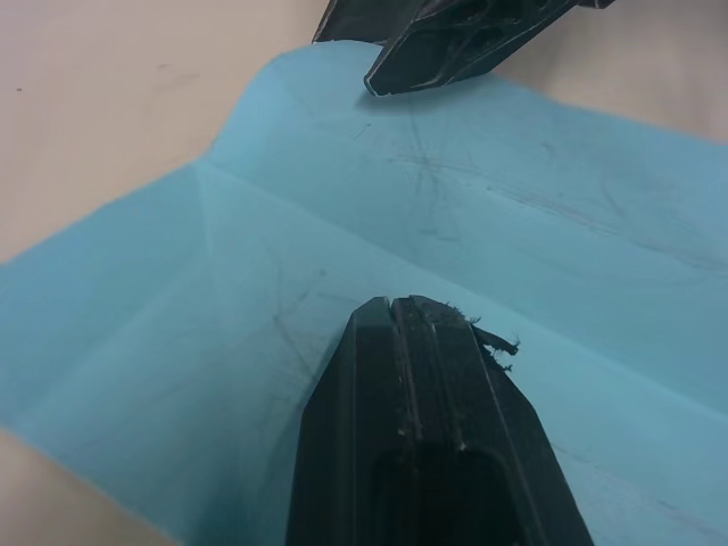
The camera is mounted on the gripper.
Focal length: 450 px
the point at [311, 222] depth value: 11.2 cm
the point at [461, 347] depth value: 6.9 cm
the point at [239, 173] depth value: 11.5 cm
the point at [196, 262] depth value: 10.3 cm
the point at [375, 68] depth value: 11.4 cm
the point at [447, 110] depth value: 12.8 cm
